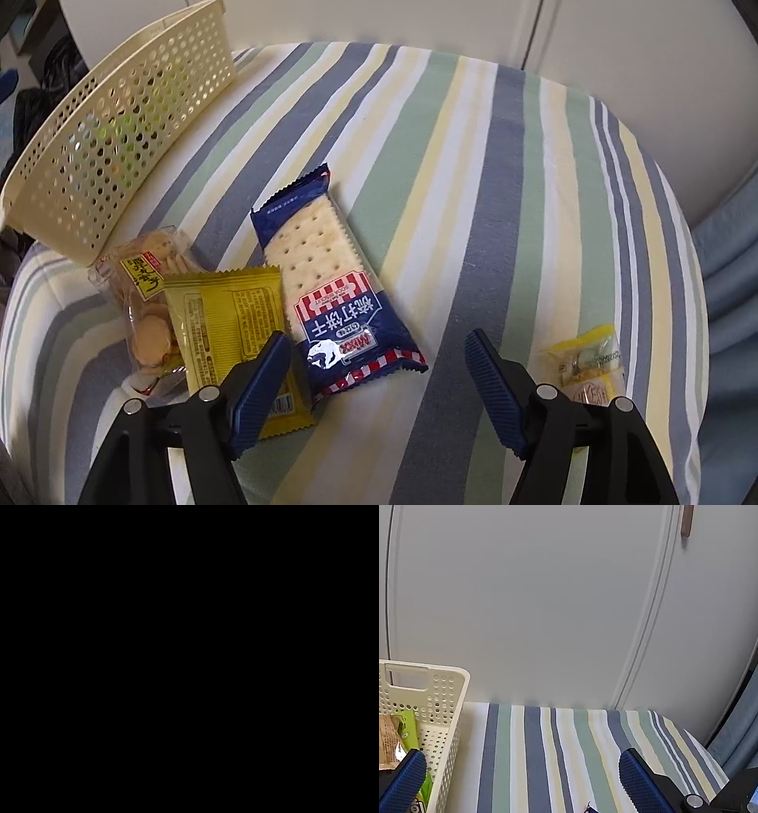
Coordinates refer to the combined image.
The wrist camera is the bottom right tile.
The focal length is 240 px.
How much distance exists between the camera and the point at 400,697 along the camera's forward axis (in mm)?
286

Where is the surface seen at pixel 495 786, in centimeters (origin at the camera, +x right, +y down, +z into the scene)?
(-8.8, 16.2, 26.6)

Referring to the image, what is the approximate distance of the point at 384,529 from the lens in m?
0.243

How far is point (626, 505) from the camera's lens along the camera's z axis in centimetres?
33.0

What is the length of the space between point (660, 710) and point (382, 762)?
555 mm

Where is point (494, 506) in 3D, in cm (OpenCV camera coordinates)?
(-9.1, -22.2, 28.5)

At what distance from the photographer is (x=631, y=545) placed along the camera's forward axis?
0.362m

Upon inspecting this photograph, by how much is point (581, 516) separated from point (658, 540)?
143 millimetres

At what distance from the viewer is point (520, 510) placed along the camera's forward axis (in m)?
0.297

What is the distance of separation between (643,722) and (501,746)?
0.309 meters

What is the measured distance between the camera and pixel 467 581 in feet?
1.053

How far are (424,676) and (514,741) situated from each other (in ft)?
0.550

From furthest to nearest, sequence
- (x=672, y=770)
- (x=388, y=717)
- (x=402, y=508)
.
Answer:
(x=672, y=770)
(x=402, y=508)
(x=388, y=717)

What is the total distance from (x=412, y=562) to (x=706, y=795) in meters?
0.621

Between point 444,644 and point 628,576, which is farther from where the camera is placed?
point 628,576

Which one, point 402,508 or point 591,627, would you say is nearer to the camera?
point 402,508

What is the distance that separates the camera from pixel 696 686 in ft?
1.794

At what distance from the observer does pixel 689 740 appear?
1.591 ft

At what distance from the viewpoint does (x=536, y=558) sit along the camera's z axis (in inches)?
13.20

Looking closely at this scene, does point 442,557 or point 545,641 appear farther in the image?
point 545,641

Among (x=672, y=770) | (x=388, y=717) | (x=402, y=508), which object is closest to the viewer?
(x=388, y=717)

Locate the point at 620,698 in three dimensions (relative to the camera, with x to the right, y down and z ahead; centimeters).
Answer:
(11.1, 8.0, 49.2)

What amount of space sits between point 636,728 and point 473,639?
0.356 metres
